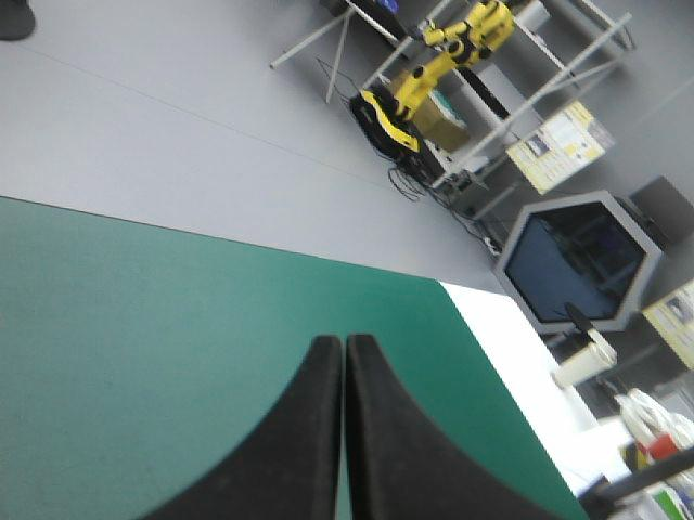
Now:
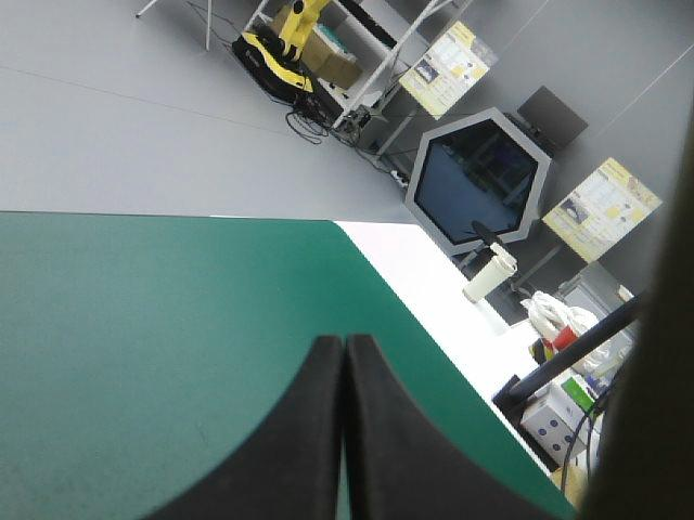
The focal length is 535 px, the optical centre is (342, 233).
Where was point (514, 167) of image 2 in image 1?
[616, 253]
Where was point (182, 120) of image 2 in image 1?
[294, 162]
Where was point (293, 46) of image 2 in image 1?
[406, 107]
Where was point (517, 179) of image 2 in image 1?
[618, 266]
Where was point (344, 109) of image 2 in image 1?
[446, 172]
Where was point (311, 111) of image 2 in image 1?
[413, 169]
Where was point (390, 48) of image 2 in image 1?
[502, 119]
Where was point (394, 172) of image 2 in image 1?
[486, 239]
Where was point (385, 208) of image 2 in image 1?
[474, 275]
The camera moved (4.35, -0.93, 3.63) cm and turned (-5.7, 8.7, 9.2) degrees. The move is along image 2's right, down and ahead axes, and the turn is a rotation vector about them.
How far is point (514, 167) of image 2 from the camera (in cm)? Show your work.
Same point in image 1: (616, 253)
Lens distortion: small
Corrected for the turn = (616, 253) rotated by (5.7, -8.7, -9.2) degrees = (517, 165)
Parallax in x = 517 - 514 = 3 px, too small to triangulate
Depth ≈ 421.2 cm
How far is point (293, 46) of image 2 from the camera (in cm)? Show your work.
Same point in image 1: (406, 107)
Lens distortion: small
Corrected for the turn = (406, 107) rotated by (5.7, -8.7, -9.2) degrees = (300, 48)
Parallax in x = 300 - 293 = 7 px, too small to triangulate
Depth ≈ 480.1 cm
